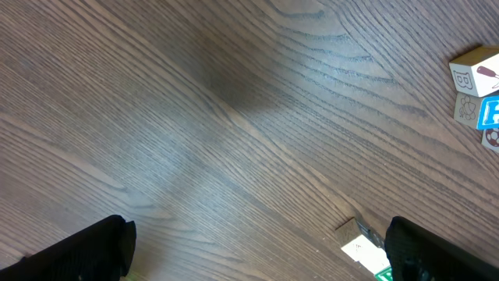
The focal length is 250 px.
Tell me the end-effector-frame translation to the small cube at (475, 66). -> Right: 18.6 centimeters; up: 3.6 centimeters; forward: 14.2 centimeters
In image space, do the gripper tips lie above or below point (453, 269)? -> Above
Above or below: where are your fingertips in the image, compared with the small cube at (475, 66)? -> Below
